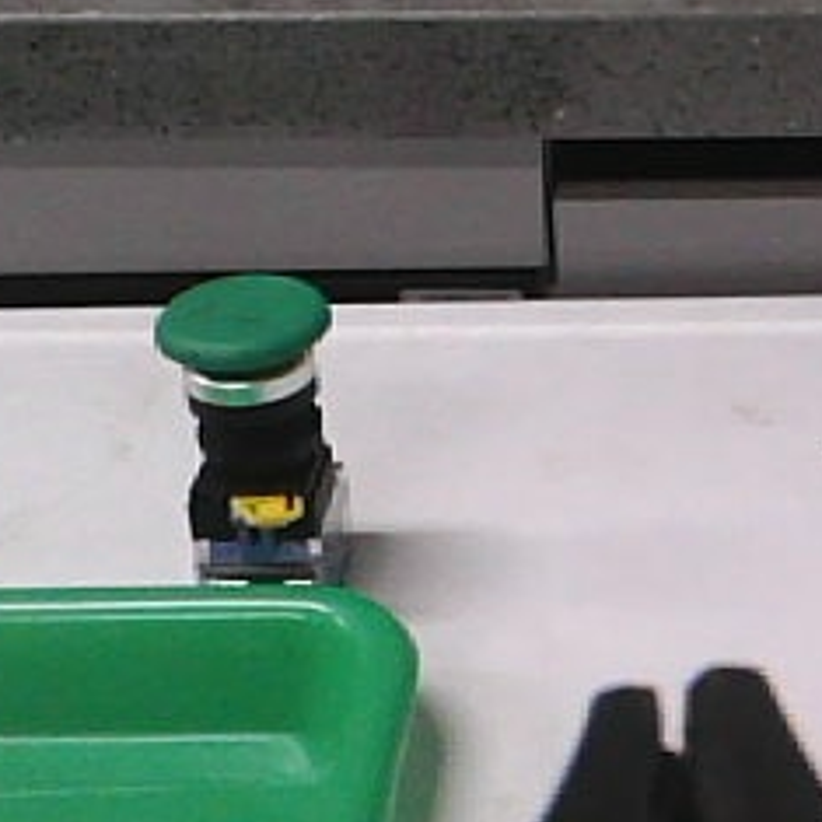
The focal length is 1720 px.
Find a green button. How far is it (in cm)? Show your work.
Location: (250, 323)
Edge pixels: (155, 337), (329, 315)
Apparent span = sqrt((329 - 155)^2 + (337 - 315)^2) = 175 px
Physical span ≈ 3.8 cm
Depth = focal length * physical span / apparent span = 1720 * 3.8 / 175 = 37.3 cm
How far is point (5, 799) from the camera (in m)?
0.363
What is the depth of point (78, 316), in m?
0.552
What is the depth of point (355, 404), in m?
0.503
